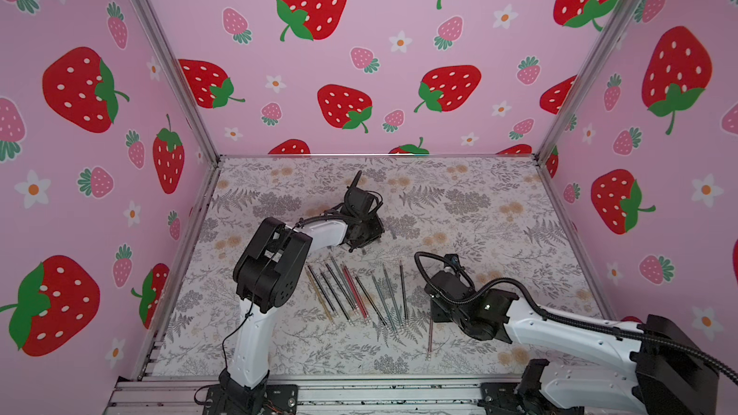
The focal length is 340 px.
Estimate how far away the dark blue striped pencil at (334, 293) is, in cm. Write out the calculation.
Opposite edges: (318, 267), (349, 319)
Real size ≈ 16.5 cm
Size in pixels = √((349 − 318)² + (319 − 267)²) = 61 px
Depth = focal length × real size ÷ size in pixels = 340 × 16.5 ÷ 61 = 92.0 cm
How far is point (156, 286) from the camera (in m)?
0.948
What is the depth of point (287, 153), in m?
1.269
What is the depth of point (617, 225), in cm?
91.3
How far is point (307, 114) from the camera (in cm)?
114.4
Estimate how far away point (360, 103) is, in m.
1.114
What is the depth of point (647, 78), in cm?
81.8
